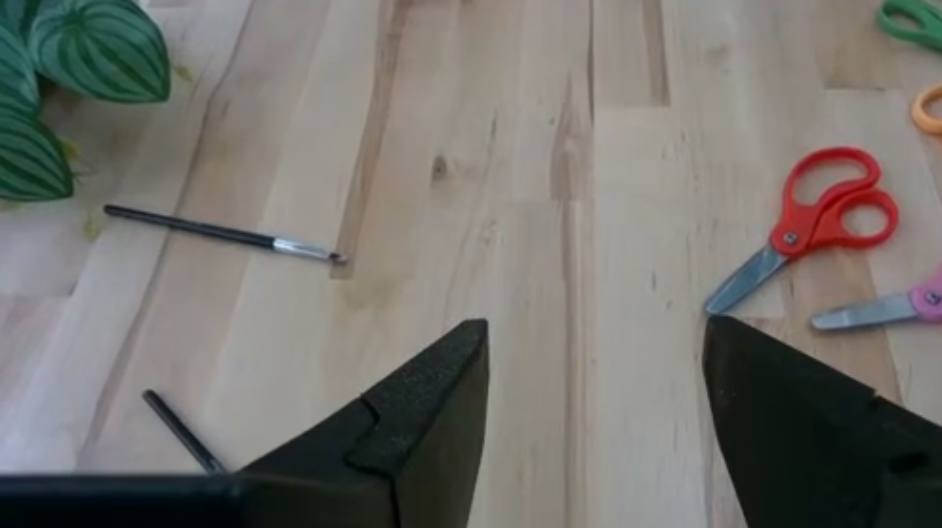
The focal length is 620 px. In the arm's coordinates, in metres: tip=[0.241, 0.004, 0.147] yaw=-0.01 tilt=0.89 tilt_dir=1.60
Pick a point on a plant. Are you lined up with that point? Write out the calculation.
Plant: pixel (31, 18)
Spot straight below the gripper: (593, 488)
Error right in the image ≈ -0.272 m
Error up in the image ≈ 0.212 m
Image right, in the arm's axes = (cos(yaw), sin(yaw)) = (cos(-0.01), sin(-0.01)) = (1.000, -0.010)
Image up, in the arm's axes = (-sin(yaw), cos(yaw)) = (0.010, 1.000)
Move = error right × image right + error up × image up = -0.272 × (1.000, -0.010) + 0.212 × (0.010, 1.000) = (-0.270, 0.215) m
Goal = tip + move = (0.241, 0.004) + (-0.270, 0.215) = (-0.029, 0.219) m
Distance to move = √((-0.270)² + 0.215²) = 0.345 m
Lined up (within 0.02 m)? 0.345 ≥ 0.02, so no
